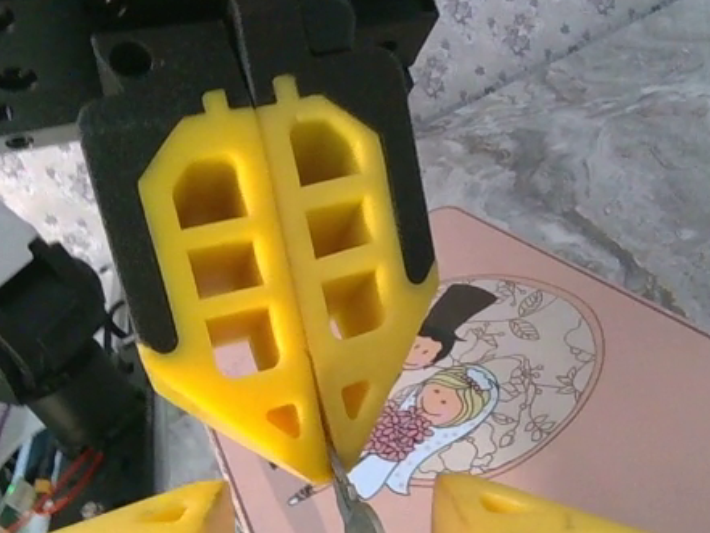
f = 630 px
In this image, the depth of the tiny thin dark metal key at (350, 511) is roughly 9.6 cm.
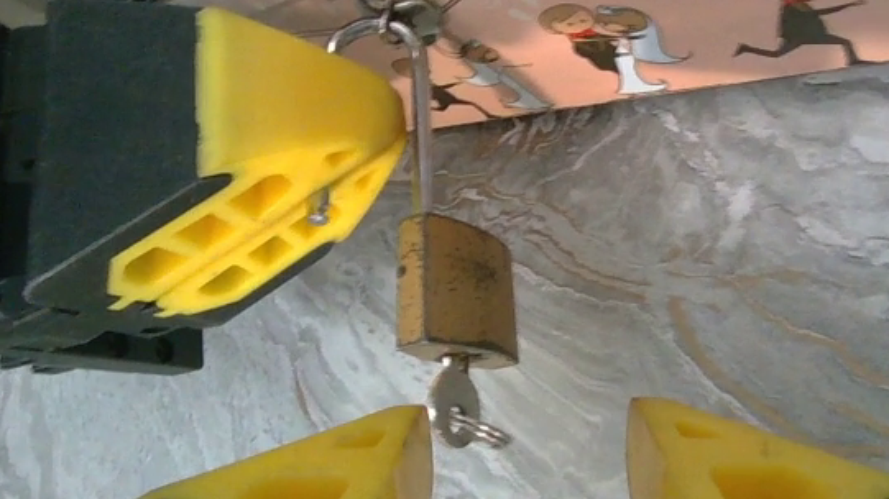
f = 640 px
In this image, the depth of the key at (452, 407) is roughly 11.6 cm.
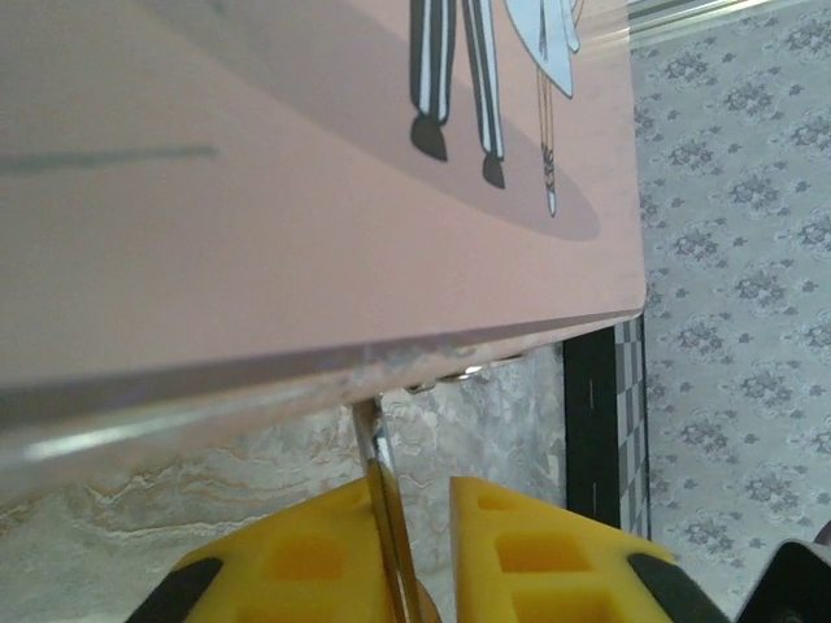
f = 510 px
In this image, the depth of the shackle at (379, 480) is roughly 7.0 cm.
